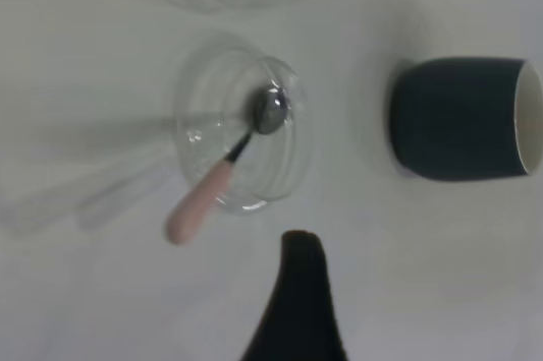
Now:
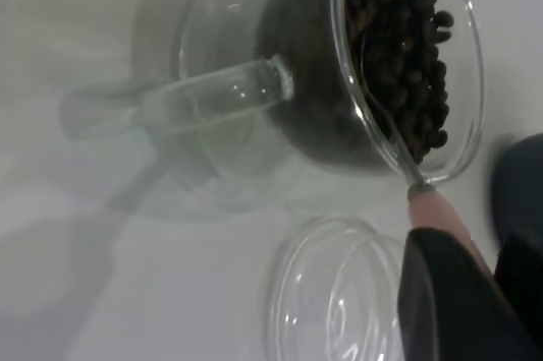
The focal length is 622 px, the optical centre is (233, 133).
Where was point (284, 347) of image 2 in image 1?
[199, 129]
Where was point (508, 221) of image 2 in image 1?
[402, 124]
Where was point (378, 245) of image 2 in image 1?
[289, 94]
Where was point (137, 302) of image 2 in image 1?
[90, 36]
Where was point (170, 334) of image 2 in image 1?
[112, 73]
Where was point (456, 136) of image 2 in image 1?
out of view
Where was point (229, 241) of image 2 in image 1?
[169, 30]
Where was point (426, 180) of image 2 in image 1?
out of view
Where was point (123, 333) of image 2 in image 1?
[76, 53]
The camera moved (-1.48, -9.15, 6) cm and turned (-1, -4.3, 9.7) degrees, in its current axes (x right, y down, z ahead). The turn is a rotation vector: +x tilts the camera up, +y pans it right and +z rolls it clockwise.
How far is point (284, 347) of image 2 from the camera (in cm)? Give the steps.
Match in image 1: (199, 129)
Lens distortion: small
Without the rotation = (199, 129) rotated by (1, 4.3, -9.7) degrees = (244, 120)
Parallax in y = 120 - 347 = -227 px
Pixels from centre = 120 - 133 = -13 px
Depth = (focal length * move down - pixels from centre * move ahead) / parallax = (622 * (-9.15) - (-13) * 6) / (-227) = (-5691.3 - (-78)) / (-227) = -5613.3 / (-227) = 24.7 cm
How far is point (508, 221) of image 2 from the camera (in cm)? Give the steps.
Match in image 1: (402, 124)
Lens distortion: small
Without the rotation = (402, 124) rotated by (1, 4.3, -9.7) degrees = (448, 80)
Parallax in y = 80 - 221 = -141 px
Pixels from centre = 80 - 133 = -53 px
Depth = (focal length * move down - pixels from centre * move ahead) / parallax = (622 * (-9.15) - (-53) * 6) / (-141) = (-5691.3 - (-318)) / (-141) = -5373.3 / (-141) = 38.1 cm
